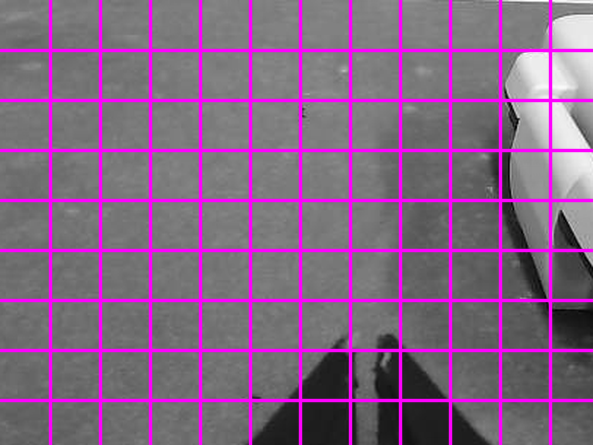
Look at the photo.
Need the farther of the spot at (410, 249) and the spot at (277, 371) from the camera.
The spot at (410, 249).
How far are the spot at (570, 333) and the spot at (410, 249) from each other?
8.9 cm.
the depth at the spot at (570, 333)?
28.5 cm.
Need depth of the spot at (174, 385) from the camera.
27.3 cm.
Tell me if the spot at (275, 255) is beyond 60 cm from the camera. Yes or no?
No.
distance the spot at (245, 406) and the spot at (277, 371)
2.0 cm.
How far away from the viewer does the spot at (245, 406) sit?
26.3 cm.
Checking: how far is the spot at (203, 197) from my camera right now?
38.0 cm.
